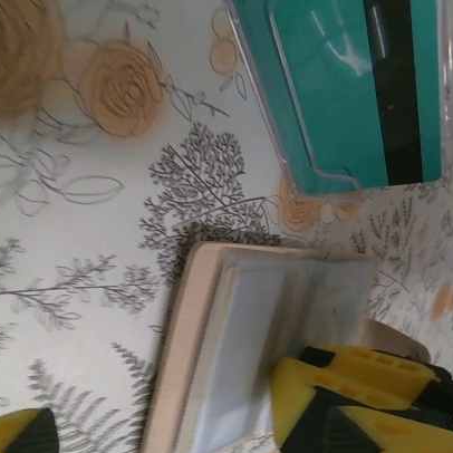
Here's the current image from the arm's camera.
Operator: Is the separation between the teal card at (347, 89) and the tool tip below 8 cm?
A. No
B. Yes
Robot: A. No
